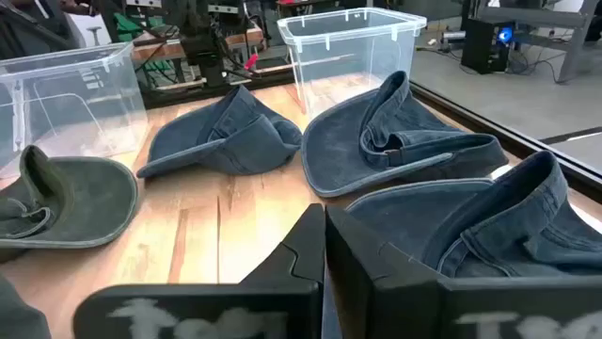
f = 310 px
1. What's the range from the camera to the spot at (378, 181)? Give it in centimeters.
About 31.6 cm from the camera.
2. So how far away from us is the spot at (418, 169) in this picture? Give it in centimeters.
I'd estimate 30.4 cm.
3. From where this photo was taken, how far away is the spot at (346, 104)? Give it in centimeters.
About 39.7 cm from the camera.
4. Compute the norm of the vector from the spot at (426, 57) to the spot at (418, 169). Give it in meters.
Somewhere around 4.253 m.
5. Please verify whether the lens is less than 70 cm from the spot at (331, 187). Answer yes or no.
yes
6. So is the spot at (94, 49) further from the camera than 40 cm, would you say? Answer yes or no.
yes
